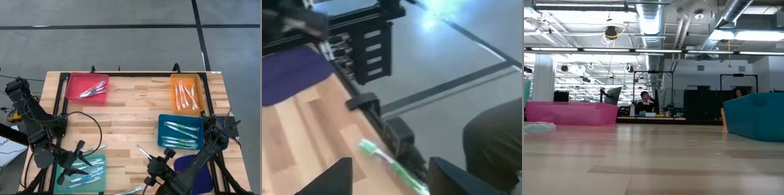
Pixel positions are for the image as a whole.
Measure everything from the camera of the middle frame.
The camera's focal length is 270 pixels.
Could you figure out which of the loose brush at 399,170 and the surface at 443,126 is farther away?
The surface at 443,126.
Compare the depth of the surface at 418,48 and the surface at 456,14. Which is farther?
The surface at 456,14.
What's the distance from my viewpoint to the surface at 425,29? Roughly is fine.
270 cm.
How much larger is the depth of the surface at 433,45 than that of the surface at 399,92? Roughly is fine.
51 cm.
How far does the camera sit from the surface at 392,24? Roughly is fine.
80 cm.
